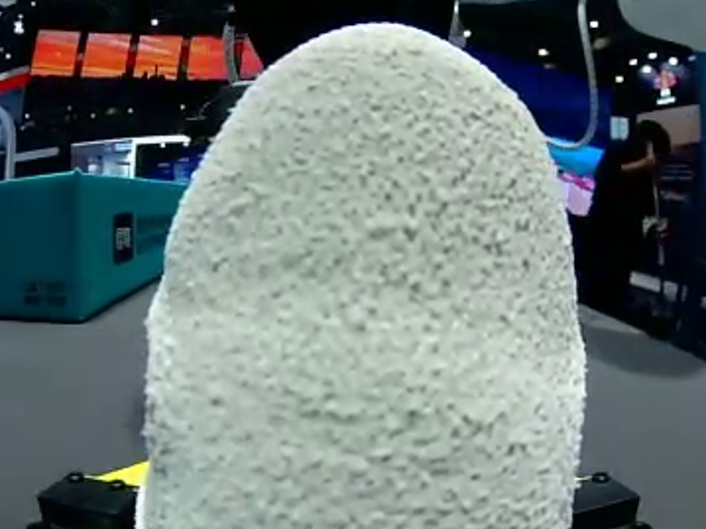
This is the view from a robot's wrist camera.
- Which one is farther, camera-wise: the point at (x=659, y=486) or the point at (x=79, y=83)?
- The point at (x=79, y=83), it's more distant.
- Which object, the point at (x=687, y=429) or the point at (x=148, y=73), has more distance to the camera?
- The point at (x=148, y=73) is more distant.
- depth of the point at (x=120, y=32)
- Approximately 4401mm.
- Tell me if the point at (x=435, y=402) is beyond 100mm from the camera. Write 1 for yes and 0 for no.
- 0
- Can you measure the point at (x=120, y=32) to the point at (x=79, y=83)?
- Somewhere around 887mm.
- Say the depth of the point at (x=579, y=522).
- It's 58mm away.
